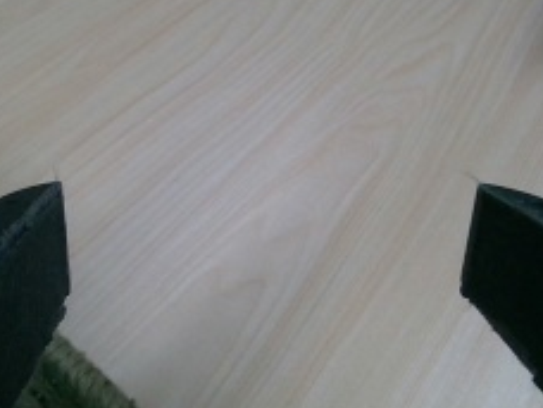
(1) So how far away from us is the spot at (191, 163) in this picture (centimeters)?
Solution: approximately 29.7 cm
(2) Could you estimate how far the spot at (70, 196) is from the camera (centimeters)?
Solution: approximately 27.5 cm
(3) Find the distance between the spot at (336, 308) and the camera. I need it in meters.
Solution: approximately 0.263 m
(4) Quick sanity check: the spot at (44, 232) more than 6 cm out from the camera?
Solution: yes
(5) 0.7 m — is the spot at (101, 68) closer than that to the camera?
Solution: yes
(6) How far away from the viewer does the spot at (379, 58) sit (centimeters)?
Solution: approximately 36.8 cm
